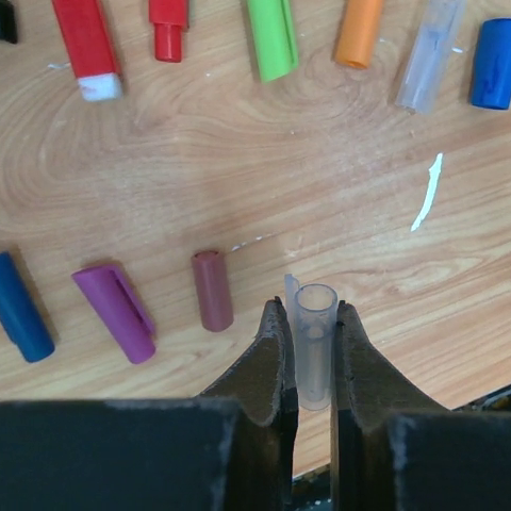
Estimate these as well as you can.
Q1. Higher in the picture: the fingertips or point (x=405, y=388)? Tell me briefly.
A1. In the picture, the fingertips appear higher than point (x=405, y=388).

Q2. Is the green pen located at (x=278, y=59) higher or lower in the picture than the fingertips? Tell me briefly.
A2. The green pen located at (x=278, y=59) is higher in the picture.

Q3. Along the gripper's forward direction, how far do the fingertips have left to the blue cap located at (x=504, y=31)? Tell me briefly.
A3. About 0.090 meters, forward only.

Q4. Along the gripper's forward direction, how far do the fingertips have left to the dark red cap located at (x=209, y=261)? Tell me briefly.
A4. About 0.028 meters, forward only.

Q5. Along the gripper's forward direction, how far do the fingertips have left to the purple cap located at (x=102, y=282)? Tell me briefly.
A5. About 0.018 meters, forward only.

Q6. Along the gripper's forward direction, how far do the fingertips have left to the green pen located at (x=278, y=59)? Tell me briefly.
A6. About 0.071 meters, forward only.

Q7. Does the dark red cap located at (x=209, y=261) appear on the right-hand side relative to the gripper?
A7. nope

